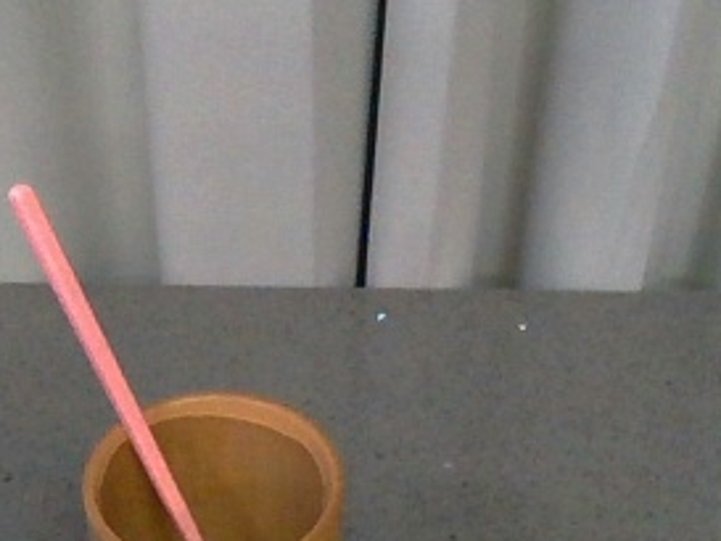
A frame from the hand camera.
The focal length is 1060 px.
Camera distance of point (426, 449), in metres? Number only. 0.527
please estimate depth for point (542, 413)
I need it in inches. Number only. 21.9
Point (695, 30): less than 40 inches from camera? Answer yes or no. yes
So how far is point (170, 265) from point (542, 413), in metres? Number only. 0.240
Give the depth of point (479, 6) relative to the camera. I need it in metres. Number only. 0.556
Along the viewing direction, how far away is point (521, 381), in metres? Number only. 0.578
